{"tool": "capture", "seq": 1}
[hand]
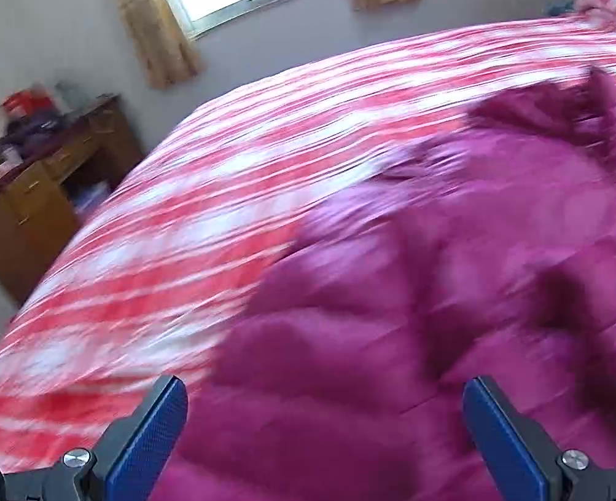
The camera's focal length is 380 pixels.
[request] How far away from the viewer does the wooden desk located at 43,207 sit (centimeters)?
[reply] 140.3 cm
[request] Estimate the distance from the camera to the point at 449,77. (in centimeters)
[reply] 57.1 cm
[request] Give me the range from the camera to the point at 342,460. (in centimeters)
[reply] 13.5 cm
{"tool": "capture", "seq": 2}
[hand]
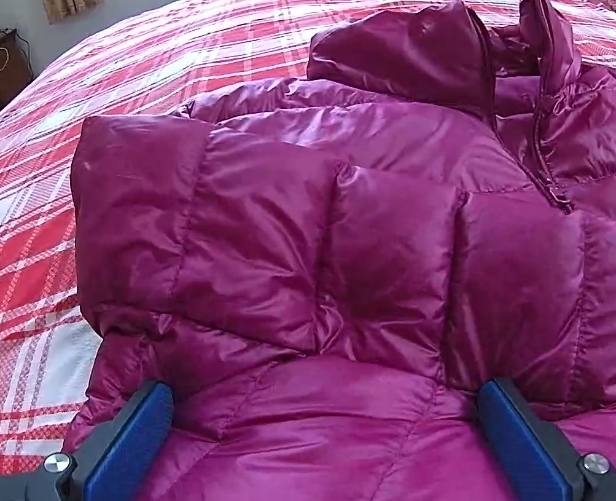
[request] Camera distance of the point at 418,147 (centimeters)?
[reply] 15.0 cm
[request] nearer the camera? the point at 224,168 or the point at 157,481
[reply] The point at 157,481
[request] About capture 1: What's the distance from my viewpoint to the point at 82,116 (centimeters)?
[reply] 174.8 cm
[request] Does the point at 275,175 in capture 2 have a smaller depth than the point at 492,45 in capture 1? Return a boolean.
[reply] True
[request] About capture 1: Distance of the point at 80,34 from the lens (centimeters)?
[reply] 178.7 cm
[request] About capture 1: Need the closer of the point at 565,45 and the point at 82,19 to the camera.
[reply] The point at 565,45
